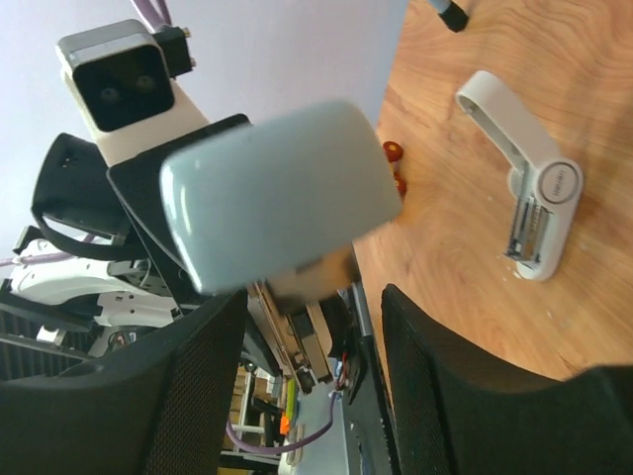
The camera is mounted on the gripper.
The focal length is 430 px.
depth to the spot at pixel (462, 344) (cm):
9.0
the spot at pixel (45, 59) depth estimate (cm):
72.2
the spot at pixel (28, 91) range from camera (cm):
74.4
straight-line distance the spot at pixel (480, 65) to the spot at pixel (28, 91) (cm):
75.4
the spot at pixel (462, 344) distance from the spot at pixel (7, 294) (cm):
51.3
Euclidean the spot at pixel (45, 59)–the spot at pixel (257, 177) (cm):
81.8
